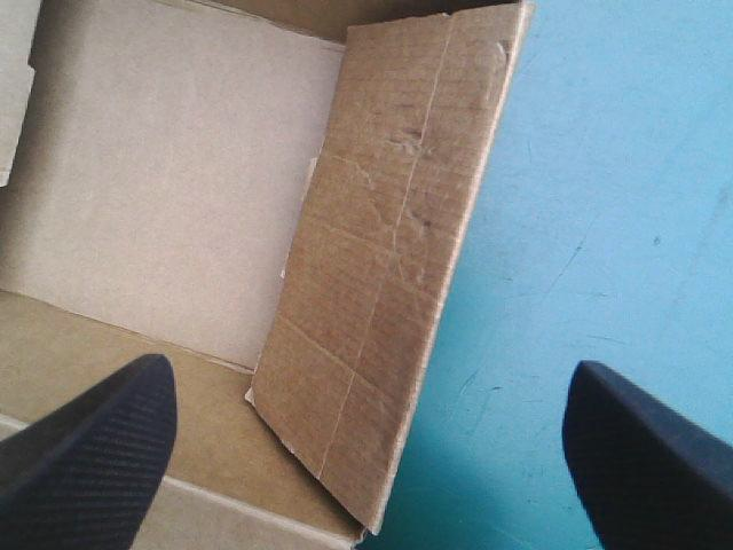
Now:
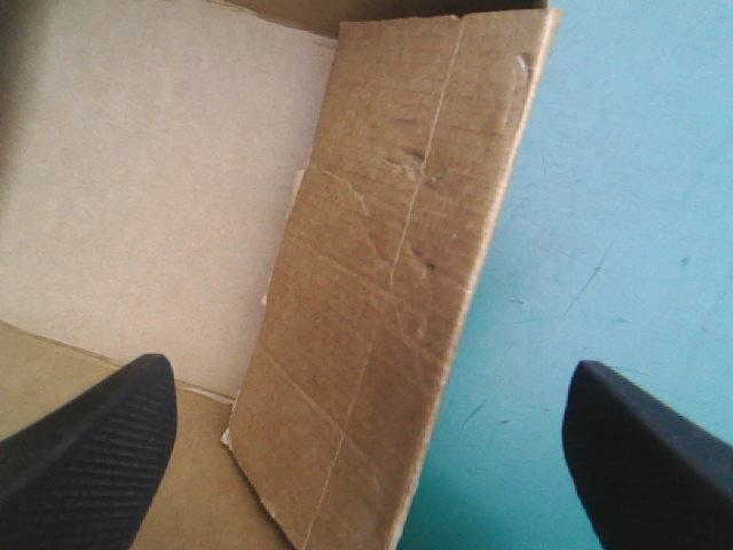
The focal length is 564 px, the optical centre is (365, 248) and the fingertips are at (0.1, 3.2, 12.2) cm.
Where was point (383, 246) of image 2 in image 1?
[387, 213]
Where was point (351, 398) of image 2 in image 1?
[360, 342]
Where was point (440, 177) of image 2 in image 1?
[434, 149]
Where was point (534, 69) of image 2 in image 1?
[511, 53]
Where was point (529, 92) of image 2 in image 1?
[507, 72]
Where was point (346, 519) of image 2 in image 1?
[356, 441]
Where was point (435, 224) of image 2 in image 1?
[431, 188]
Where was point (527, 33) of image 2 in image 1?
[505, 24]
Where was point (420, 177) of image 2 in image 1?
[418, 151]
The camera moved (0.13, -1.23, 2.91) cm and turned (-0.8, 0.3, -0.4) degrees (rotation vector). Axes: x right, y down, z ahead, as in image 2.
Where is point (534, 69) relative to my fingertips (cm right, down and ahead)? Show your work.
Same point in image 1: (511, 53)
Lens distortion: small
Without the rotation = (511, 53) rotated by (0.8, -0.3, 0.4) degrees = (510, 45)
Disparity in x = 510 - 534 = -24 px
Pixels from centre = 510 - 365 = 145 px
Depth = (focal length * move right - pixels from centre * move ahead) / disparity = (564 * 0.13 - 145 * 2.91) / (-24) = (73.32 - 421.95) / (-24) = -348.63 / (-24) = 14.5 cm
Right of the camera = (x - centre x) * depth / focal length = (534 - 365) * 14.5 / 564 = 4.3 cm
Down from the camera = (y - centre y) * depth / focal length = (69 - 248) * 14.5 / 564 = -4.6 cm
Offset = (right, down, depth) - fingertips = (4.3, -4.6, 14.5) - (0.1, 3.2, 12.2) = (4.2, -7.8, 2.3) cm
Would closing now pinch that exact spot? no
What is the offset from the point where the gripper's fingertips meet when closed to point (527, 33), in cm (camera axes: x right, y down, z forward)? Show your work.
Same point in image 1: (505, 24)
Lens distortion: small
Without the rotation = (505, 24) rotated by (0.8, -0.3, 0.4) degrees = (504, 16)
Disparity in x = 504 - 527 = -23 px
Pixels from centre = 504 - 365 = 139 px
Depth = (focal length * move right - pixels from centre * move ahead) / disparity = (564 * 0.13 - 139 * 2.91) / (-23) = (73.32 - 404.49) / (-23) = -331.17 / (-23) = 14.4 cm
Right of the camera = (x - centre x) * depth / focal length = (527 - 365) * 14.4 / 564 = 4.1 cm
Down from the camera = (y - centre y) * depth / focal length = (33 - 248) * 14.4 / 564 = -5.5 cm
Offset = (right, down, depth) - fingertips = (4.1, -5.5, 14.4) - (0.1, 3.2, 12.2) = (4.0, -8.7, 2.2) cm
Would closing now pinch that exact spot? no
